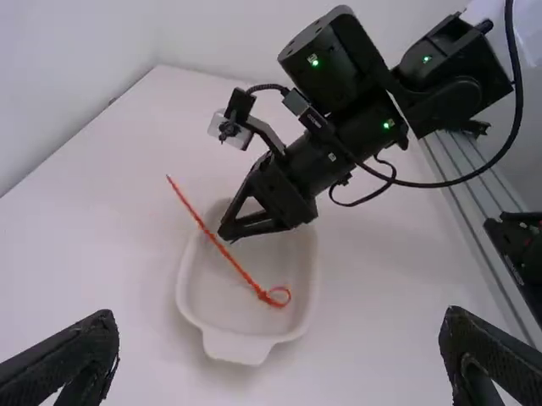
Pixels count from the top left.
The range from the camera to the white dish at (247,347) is 29 cm.
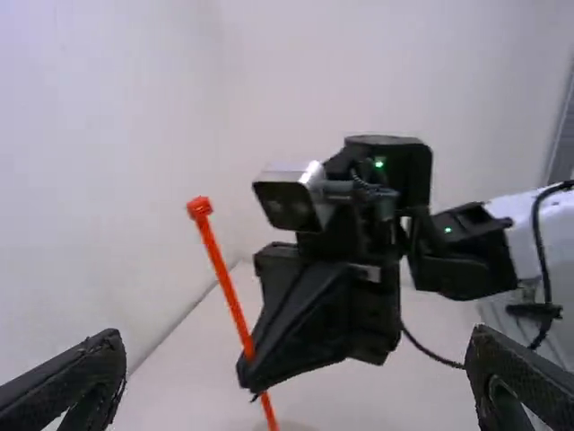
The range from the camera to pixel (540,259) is 27 cm.
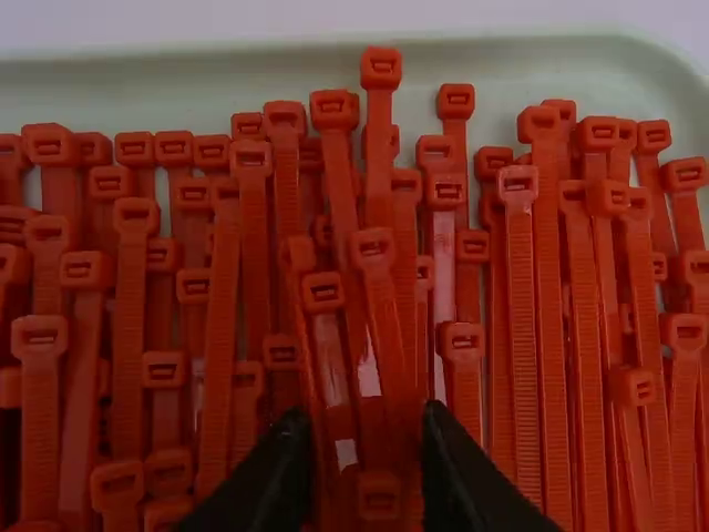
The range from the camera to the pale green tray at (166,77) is 11 cm.
